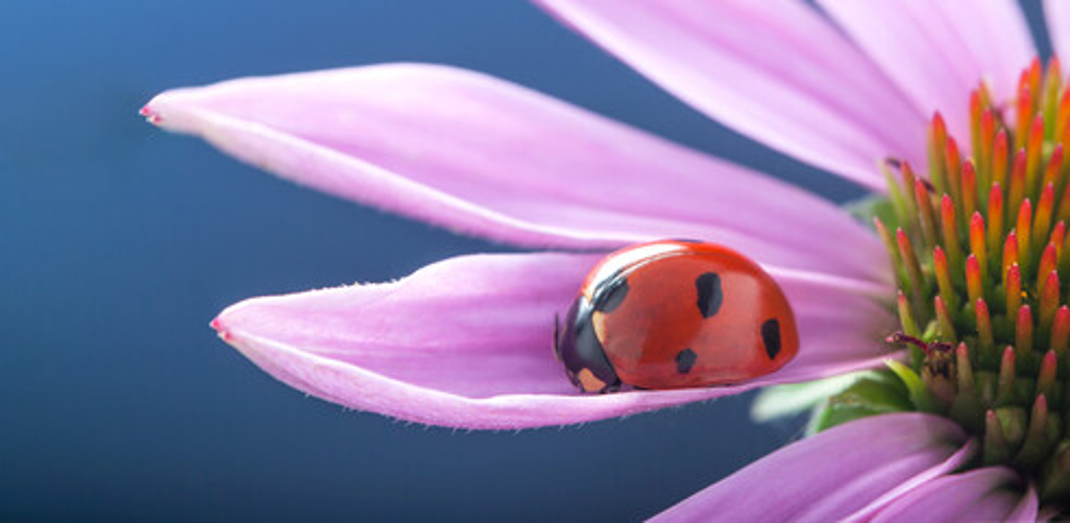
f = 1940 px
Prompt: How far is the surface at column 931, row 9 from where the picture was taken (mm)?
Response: 71 millimeters.

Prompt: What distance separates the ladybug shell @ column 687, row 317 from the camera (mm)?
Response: 55 millimeters.

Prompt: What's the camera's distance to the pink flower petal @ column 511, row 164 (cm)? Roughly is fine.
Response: 6 centimeters.

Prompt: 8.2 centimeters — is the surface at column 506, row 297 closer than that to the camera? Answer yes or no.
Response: Yes.

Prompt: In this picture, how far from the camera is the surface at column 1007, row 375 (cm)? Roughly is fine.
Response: 6 centimeters.

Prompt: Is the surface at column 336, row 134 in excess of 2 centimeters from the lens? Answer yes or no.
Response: Yes.

